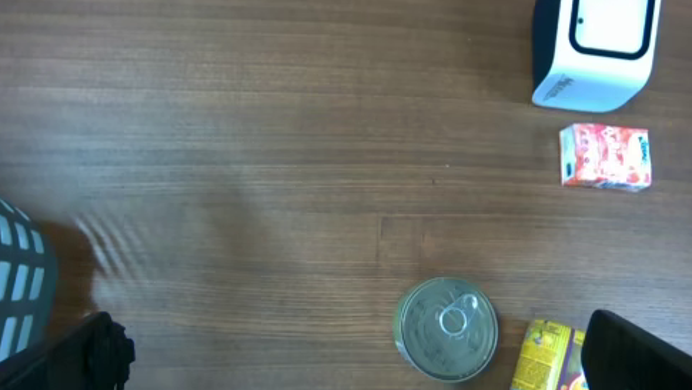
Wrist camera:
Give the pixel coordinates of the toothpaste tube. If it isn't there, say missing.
missing

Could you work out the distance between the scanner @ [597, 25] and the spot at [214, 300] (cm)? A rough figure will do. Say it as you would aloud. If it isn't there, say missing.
Thirty-nine centimetres.

